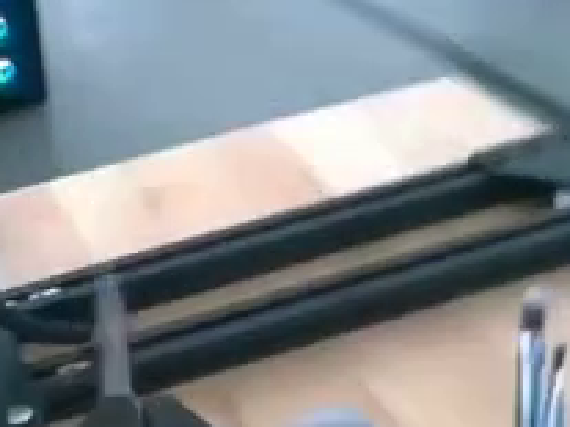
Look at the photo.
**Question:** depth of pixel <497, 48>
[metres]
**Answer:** About 2.608m

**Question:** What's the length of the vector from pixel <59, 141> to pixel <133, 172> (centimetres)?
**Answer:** About 161.7cm

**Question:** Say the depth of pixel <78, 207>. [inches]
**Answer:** About 19.1in

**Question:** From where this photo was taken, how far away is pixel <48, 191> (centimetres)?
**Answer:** About 49.8cm

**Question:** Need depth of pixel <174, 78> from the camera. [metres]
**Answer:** About 2.356m

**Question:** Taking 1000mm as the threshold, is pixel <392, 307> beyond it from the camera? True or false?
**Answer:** False

